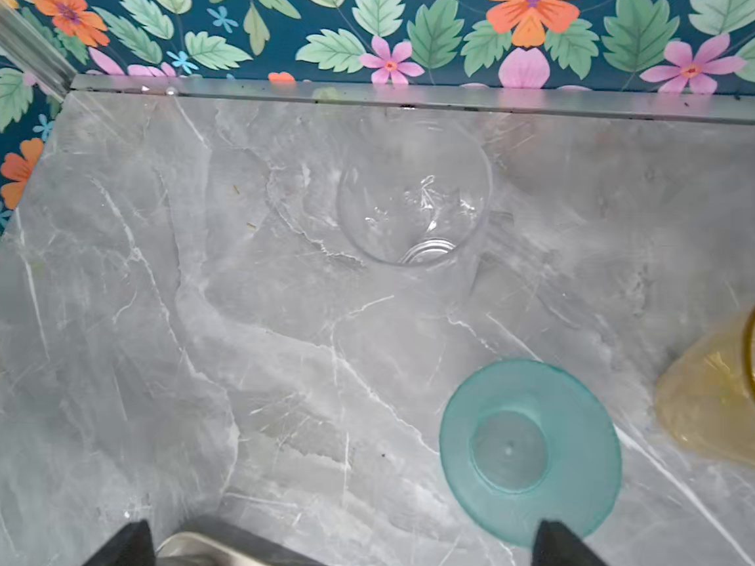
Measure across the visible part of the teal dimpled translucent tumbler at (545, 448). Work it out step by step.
Real size ≈ 7.8 cm
Opposite edges: (443, 469), (615, 434)
Size in pixels = √((615 − 443)² + (469 − 434)²) = 176 px
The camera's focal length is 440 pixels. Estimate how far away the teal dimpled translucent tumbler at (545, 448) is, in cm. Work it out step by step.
Distance = focal length × real size / size in pixels = 440 × 7.8 / 176 = 19.5 cm
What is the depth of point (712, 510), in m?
0.271
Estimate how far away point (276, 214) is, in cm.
42.8
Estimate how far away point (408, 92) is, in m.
0.444
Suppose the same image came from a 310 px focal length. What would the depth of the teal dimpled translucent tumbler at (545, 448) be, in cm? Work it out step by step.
Distance = focal length × real size / size in pixels = 310 × 7.8 / 176 = 13.7 cm
